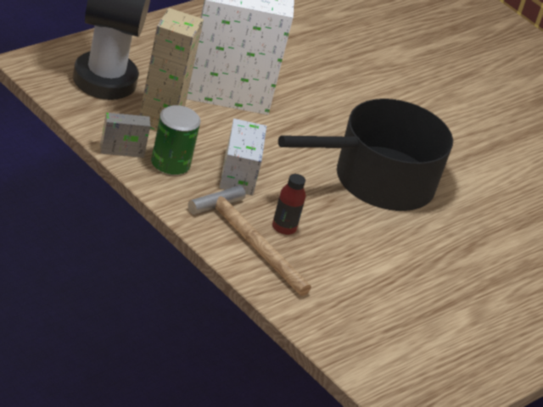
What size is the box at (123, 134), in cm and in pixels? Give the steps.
Real size ~ 8.3 cm
Opposite edges: (102, 133), (147, 137)
Apparent size = sqrt((147 - 102)**2 + (137 - 133)**2) = 45 px
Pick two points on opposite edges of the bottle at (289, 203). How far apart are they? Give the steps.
Real size ~ 4.3 cm
Opposite edges: (278, 200), (302, 207)
Apparent size = sqrt((302 - 278)**2 + (207 - 200)**2) = 25 px
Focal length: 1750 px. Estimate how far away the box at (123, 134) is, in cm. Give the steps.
Depth = focal length * real size / apparent size = 1750 * 8.3 / 45 = 322.8 cm
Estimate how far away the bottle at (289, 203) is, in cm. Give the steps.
Depth = focal length * real size / apparent size = 1750 * 4.3 / 25 = 301.0 cm
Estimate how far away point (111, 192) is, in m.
4.221
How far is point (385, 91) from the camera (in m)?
3.560
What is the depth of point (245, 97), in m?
3.384
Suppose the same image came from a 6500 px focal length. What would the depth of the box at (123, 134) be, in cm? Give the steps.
Depth = focal length * real size / apparent size = 6500 * 8.3 / 45 = 1198.9 cm
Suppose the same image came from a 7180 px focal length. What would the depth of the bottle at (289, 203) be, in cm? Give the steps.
Depth = focal length * real size / apparent size = 7180 * 4.3 / 25 = 1235.0 cm
